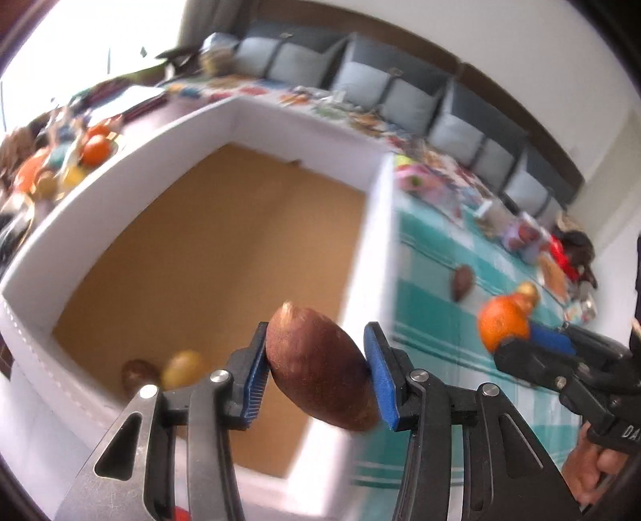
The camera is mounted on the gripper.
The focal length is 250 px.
Question: Is the spot at (142, 357) nearer to the camera than the spot at (188, 313), or the other way round?
Answer: The spot at (142, 357)

Question: I'd like the distance from the camera to the spot at (351, 149).
Answer: 388 millimetres

Question: what's the gap in depth from the spot at (365, 455) to the spot at (172, 174)
Answer: 100 millimetres

